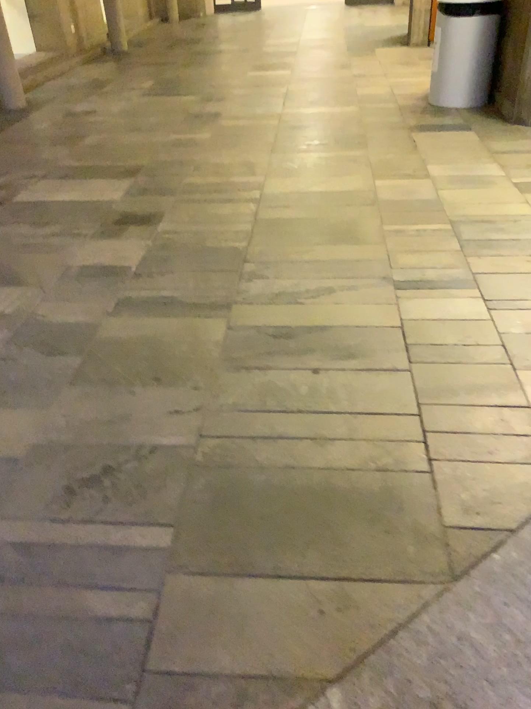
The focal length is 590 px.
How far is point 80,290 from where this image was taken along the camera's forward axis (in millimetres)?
2315

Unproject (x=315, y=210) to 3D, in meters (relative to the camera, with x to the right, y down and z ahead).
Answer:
(0.24, -0.71, 2.90)

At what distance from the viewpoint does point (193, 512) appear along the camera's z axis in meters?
1.39

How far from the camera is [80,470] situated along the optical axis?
1.52 meters

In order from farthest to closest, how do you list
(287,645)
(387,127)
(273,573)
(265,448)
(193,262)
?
1. (387,127)
2. (193,262)
3. (265,448)
4. (273,573)
5. (287,645)

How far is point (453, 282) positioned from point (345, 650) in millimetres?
1518

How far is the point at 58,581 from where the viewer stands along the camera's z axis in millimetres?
1256

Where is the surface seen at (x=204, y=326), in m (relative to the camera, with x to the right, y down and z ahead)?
(-0.21, -0.10, 2.06)

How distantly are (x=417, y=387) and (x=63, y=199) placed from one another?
7.67 feet

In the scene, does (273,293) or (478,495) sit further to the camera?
(273,293)

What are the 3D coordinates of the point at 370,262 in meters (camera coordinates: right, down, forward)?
(0.43, -0.37, 2.41)

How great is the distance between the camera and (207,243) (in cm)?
263

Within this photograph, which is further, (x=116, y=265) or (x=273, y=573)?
(x=116, y=265)

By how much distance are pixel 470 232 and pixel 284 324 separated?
3.60 feet

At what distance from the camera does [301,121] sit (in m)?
4.39

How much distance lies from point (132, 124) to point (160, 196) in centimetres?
180

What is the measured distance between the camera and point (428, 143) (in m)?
3.76

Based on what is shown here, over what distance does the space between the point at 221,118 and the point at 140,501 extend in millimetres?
3861

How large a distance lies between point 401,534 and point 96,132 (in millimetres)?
4076

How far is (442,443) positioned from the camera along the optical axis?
5.05 feet

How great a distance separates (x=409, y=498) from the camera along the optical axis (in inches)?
54.9

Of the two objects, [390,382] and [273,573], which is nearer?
[273,573]

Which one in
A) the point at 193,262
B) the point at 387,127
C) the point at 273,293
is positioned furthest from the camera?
the point at 387,127
